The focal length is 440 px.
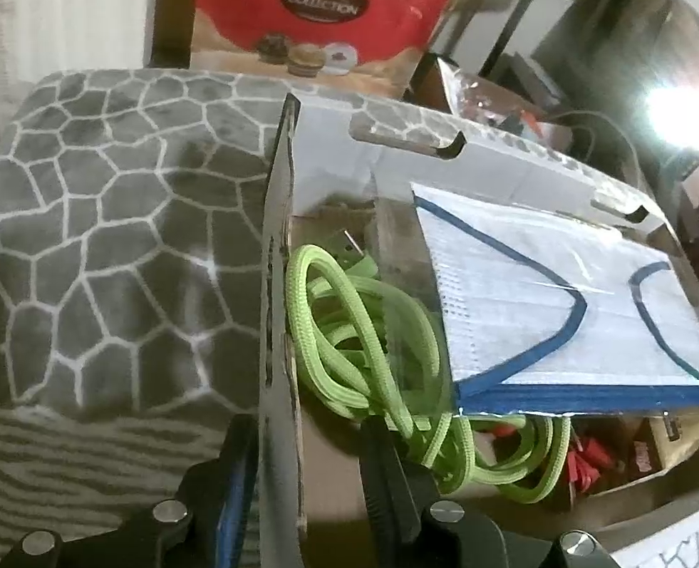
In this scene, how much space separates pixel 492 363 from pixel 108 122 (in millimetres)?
229

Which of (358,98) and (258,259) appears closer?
(258,259)

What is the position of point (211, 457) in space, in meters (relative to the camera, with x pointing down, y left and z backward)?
(0.060, 0.047, -0.139)

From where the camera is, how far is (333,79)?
1.988ft

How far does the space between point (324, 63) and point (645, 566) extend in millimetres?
655

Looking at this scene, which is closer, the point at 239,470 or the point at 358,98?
the point at 239,470

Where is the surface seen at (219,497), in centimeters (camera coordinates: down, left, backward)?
(4.3, 2.6, -7.8)

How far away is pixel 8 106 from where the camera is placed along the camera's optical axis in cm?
22.7

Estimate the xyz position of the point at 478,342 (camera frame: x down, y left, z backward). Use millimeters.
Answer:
(18, -40, -132)

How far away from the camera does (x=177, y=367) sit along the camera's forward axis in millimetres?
153

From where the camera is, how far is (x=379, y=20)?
52.8cm

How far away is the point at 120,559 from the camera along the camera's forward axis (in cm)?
5.7

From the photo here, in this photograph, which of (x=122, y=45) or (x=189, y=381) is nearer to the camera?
(x=189, y=381)

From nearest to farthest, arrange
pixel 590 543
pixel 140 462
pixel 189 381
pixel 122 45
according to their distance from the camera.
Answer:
pixel 590 543, pixel 140 462, pixel 189 381, pixel 122 45

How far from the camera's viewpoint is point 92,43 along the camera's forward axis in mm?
316

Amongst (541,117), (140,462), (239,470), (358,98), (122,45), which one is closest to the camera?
(239,470)

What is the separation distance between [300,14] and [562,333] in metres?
0.537

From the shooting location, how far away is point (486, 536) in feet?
0.225

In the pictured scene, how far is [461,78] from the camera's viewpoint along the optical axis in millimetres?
689

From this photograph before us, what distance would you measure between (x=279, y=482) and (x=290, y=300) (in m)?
0.045

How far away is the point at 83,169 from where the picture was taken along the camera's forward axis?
0.189 m

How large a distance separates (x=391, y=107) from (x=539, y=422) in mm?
241
